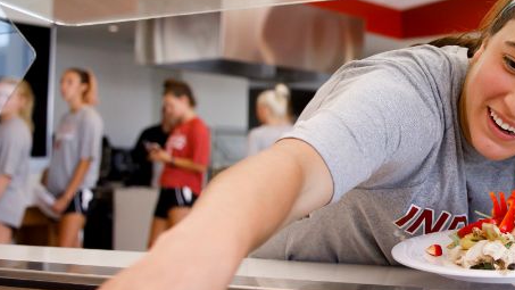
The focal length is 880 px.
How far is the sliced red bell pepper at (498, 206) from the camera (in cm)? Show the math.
Opposite edges: (498, 192), (499, 220)
Real size ≈ 4.7 cm
Size in pixels = √((499 − 498)² + (220 − 192)²) = 28 px
Distance from the camera = focal length × real size / size in pixels = 880 × 4.7 / 28 = 147.7 cm
